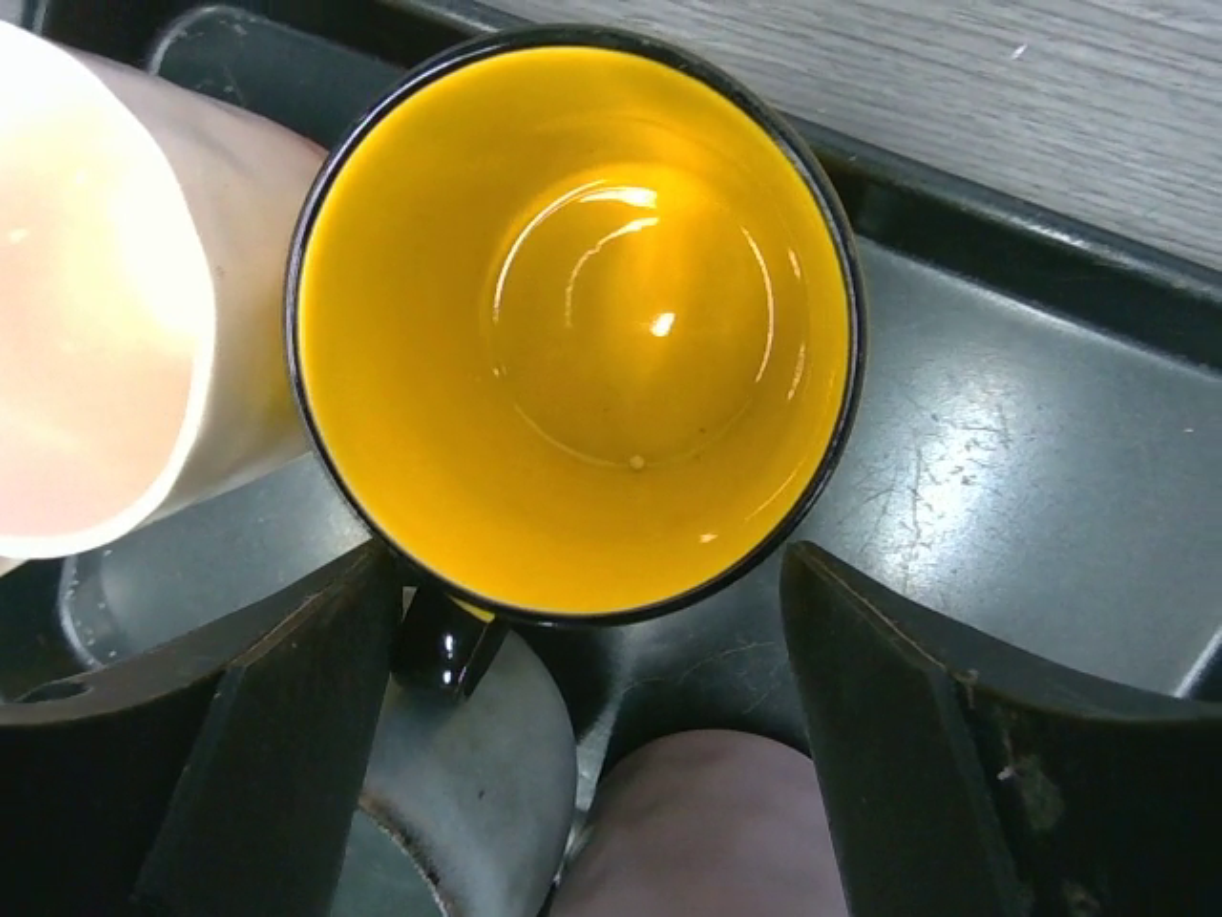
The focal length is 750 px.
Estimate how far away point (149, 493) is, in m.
0.126
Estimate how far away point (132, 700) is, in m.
0.070
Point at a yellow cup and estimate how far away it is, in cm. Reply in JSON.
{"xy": [575, 287], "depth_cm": 16.9}
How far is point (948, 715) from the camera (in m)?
0.077
